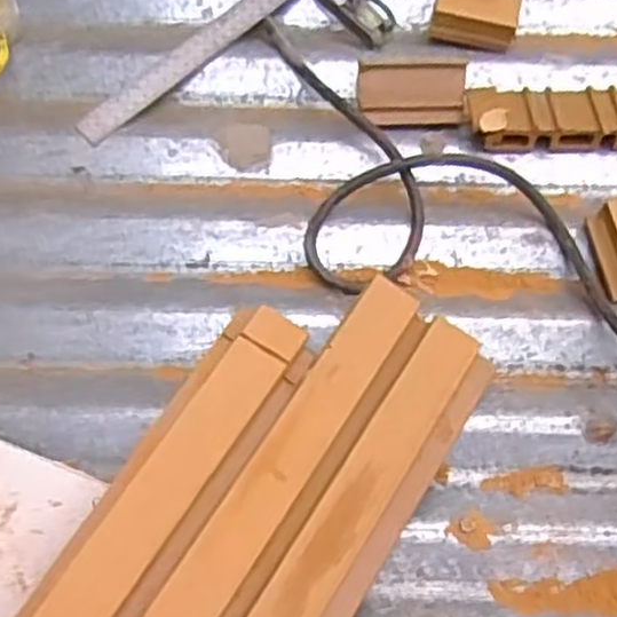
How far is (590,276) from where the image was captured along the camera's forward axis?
60.9cm

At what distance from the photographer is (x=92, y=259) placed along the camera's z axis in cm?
61.1

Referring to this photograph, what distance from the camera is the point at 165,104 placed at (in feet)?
2.260

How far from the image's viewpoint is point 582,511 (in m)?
0.537

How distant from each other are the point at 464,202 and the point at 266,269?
0.165 meters

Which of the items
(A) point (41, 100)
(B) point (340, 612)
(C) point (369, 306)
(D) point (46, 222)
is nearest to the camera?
(B) point (340, 612)

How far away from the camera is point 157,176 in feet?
2.154

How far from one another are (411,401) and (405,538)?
0.297 feet

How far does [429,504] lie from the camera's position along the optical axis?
53.7 cm

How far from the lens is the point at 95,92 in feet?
2.234

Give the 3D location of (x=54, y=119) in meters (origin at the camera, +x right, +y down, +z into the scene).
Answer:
(-0.197, -0.143, 0.669)

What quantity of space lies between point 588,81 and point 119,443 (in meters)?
0.470

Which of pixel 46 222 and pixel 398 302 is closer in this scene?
pixel 398 302

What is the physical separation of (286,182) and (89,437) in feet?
0.827

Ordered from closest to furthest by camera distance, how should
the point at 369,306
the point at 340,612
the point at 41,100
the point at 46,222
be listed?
the point at 340,612 → the point at 369,306 → the point at 46,222 → the point at 41,100

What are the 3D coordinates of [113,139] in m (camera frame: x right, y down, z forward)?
(-0.150, -0.127, 0.663)

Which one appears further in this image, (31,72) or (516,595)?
(31,72)

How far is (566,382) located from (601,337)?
41 mm

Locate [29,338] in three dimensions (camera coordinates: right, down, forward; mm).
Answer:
(-198, 23, 588)

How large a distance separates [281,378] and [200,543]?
115 mm

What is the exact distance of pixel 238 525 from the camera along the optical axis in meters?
0.478

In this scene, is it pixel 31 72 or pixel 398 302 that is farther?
pixel 31 72

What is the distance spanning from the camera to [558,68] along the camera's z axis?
2.289 feet
